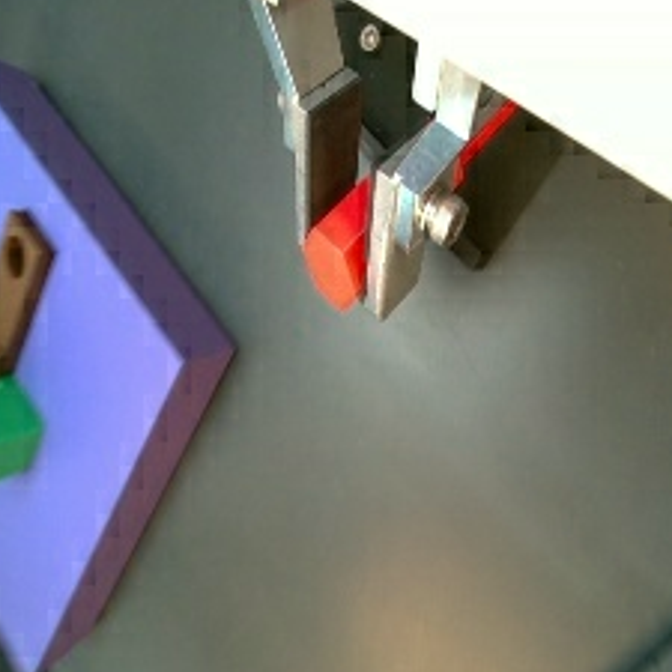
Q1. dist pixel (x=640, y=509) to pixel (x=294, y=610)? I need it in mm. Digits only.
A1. 196

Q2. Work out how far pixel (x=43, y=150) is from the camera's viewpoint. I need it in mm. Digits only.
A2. 282

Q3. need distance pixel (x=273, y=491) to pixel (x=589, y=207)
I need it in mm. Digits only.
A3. 208

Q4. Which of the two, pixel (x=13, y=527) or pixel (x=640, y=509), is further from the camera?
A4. pixel (x=13, y=527)

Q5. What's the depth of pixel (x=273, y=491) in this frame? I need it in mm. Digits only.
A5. 290

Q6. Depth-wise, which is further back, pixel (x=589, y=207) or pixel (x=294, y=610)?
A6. pixel (x=294, y=610)

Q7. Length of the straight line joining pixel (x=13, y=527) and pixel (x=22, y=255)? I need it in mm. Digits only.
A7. 139

